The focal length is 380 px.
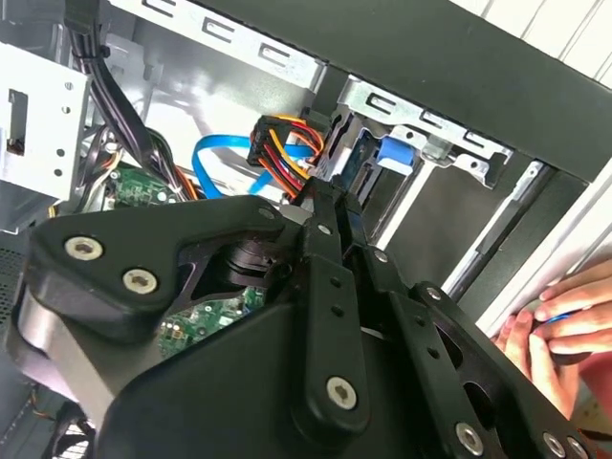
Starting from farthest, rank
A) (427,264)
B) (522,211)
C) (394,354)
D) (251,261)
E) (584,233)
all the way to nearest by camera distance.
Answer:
1. (584,233)
2. (427,264)
3. (522,211)
4. (251,261)
5. (394,354)

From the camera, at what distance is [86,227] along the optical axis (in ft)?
0.241

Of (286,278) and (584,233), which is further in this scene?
(584,233)

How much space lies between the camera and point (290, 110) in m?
0.319

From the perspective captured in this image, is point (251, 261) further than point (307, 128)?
No

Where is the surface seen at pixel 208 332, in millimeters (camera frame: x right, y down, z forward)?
(-104, 114, 414)

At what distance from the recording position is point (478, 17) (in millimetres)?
138

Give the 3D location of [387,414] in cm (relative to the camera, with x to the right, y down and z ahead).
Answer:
(1.6, 3.5, 7.1)

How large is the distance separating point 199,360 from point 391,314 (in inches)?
2.00

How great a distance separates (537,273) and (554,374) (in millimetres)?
107

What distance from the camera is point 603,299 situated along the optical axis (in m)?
0.370

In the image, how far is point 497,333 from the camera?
0.450 metres

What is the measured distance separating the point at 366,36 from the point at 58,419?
40.9 cm

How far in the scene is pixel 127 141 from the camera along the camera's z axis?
206mm

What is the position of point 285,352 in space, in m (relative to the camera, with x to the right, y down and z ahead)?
(-0.004, 0.025, 0.075)

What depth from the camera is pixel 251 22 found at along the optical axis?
0.137 m

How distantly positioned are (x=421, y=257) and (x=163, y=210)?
0.721 ft

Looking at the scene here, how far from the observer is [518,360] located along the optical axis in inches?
16.25

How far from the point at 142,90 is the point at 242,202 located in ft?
0.616

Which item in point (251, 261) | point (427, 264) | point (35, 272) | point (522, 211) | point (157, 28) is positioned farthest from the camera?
point (157, 28)

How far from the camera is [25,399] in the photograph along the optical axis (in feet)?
1.128

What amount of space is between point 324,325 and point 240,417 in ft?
0.079

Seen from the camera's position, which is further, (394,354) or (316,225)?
(316,225)
